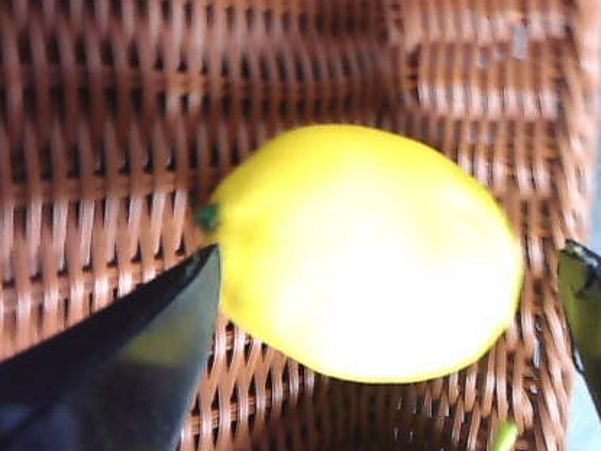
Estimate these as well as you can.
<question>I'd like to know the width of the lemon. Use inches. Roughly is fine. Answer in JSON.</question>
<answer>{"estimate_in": 3}</answer>
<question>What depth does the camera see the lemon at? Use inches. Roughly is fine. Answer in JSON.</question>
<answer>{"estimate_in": 5}</answer>
